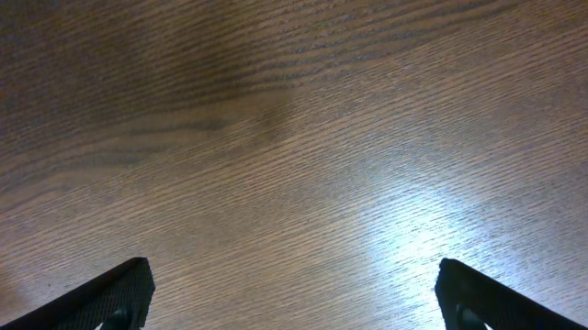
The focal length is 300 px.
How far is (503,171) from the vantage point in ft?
0.58

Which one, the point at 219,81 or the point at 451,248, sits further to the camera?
the point at 451,248

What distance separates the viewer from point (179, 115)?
0.17 metres

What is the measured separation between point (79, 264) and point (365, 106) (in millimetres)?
196

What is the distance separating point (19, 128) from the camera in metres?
0.16

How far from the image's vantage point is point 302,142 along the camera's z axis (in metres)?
0.17

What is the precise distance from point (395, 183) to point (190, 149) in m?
0.12

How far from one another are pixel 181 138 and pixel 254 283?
9.9cm

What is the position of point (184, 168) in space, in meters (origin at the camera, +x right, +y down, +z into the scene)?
(-0.062, 0.003, 0.172)

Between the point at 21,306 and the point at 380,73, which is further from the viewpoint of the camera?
the point at 21,306

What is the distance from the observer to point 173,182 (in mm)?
173

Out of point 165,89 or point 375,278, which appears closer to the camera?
point 165,89

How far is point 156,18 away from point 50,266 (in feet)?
0.53

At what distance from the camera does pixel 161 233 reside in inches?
7.04

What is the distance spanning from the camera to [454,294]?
0.277 ft

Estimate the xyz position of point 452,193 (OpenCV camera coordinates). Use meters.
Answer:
(0.097, 0.018, 0.179)

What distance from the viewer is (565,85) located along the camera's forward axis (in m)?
0.17

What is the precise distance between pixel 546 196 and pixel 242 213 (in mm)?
186

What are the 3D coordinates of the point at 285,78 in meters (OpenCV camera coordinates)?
(-0.003, -0.047, 0.163)

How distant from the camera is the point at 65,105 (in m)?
0.16

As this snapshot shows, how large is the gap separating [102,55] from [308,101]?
4.46 inches
